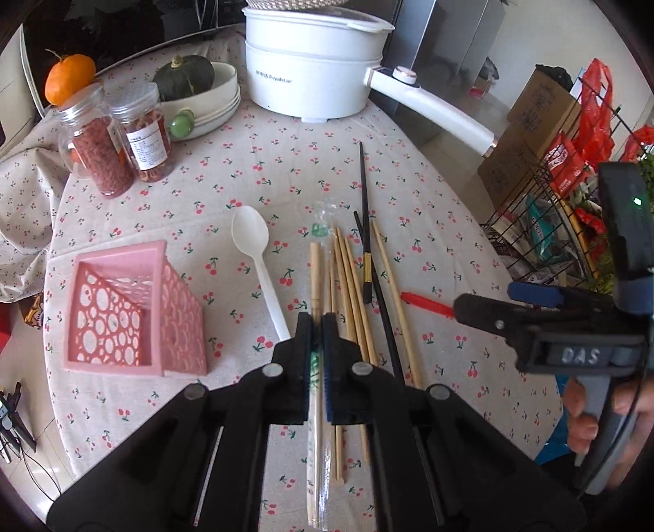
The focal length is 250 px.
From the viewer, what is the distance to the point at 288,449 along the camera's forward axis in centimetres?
15.9

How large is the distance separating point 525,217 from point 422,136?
1.954 feet

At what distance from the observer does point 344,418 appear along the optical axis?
0.214 feet

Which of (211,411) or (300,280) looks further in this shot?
(300,280)

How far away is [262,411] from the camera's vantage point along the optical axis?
0.201ft

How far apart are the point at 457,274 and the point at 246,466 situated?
28.6 centimetres

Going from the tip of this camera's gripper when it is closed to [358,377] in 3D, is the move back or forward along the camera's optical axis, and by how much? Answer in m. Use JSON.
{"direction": "back", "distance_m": 0.057}

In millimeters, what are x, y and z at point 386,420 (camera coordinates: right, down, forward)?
(19, 44, 55)

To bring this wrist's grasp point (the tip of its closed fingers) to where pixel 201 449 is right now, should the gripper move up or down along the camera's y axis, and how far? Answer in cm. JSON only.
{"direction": "down", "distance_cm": 1.9}

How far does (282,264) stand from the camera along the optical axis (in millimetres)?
240

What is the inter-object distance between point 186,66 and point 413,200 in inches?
14.54

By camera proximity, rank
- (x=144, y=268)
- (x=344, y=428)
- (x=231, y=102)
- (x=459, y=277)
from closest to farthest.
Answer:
(x=144, y=268)
(x=344, y=428)
(x=459, y=277)
(x=231, y=102)

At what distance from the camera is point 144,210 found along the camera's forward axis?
243 mm

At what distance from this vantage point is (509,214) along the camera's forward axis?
0.390 metres

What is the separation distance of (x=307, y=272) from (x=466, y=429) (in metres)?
0.201

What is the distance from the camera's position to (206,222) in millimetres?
250

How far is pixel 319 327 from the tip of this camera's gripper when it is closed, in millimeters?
16

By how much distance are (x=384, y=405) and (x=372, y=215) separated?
24.6 cm

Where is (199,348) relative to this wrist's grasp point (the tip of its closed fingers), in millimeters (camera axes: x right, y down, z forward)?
(-94, 38, 48)

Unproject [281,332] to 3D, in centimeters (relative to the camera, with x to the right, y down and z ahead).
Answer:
(-2.9, 6.2, 20.2)

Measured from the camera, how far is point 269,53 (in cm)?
25.2

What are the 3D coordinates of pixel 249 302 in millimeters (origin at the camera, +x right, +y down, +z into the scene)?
(-60, 40, 218)

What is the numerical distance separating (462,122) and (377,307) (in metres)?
0.271

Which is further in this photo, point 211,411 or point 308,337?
point 308,337

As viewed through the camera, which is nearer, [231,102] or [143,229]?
[143,229]

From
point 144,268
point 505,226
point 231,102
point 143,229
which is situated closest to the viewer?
point 144,268

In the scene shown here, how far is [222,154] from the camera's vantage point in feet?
0.983
